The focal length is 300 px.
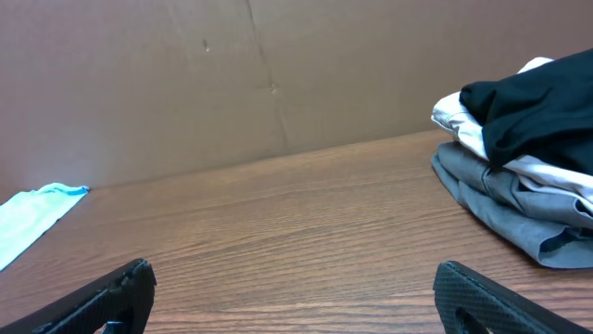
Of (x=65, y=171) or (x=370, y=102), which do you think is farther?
(x=65, y=171)

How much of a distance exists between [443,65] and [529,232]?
37.4cm

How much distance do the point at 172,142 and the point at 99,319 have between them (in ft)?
2.098

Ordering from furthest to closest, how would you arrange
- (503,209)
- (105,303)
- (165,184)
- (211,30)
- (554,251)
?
1. (165,184)
2. (211,30)
3. (503,209)
4. (554,251)
5. (105,303)

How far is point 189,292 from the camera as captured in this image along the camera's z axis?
355mm

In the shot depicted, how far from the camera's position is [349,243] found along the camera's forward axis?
0.368 meters

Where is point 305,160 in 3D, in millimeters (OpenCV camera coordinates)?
(23, -10, 609)

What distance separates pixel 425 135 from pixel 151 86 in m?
0.556

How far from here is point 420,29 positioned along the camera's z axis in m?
0.530

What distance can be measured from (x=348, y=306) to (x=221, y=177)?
40.8cm

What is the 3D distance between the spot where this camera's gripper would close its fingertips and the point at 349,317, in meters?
0.221

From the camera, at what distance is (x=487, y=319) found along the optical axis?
70mm

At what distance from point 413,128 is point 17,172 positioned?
36.78 inches

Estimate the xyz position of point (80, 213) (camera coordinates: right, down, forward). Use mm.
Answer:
(-450, 101, 627)

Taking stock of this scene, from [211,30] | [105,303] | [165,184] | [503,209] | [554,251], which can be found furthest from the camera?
[165,184]

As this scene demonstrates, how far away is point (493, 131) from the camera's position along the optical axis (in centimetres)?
32.9

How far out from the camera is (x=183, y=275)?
38.4cm

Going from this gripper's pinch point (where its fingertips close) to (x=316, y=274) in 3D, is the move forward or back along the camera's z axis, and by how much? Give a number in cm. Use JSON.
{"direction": "forward", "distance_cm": 24.2}

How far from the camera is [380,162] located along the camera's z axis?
53.0cm

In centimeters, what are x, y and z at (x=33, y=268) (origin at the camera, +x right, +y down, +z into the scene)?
(-41.9, 16.5, 47.9)

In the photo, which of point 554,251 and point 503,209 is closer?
point 554,251

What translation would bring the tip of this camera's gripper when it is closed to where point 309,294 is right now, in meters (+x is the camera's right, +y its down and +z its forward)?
(0.016, 0.100, 0.219)

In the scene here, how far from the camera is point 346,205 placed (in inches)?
17.35

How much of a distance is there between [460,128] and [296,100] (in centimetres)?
31.4

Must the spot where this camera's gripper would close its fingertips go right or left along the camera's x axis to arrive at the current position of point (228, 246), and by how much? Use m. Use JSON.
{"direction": "left", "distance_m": 0.091}

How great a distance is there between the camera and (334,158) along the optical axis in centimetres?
58.6

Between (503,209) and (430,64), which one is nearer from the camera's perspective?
(503,209)
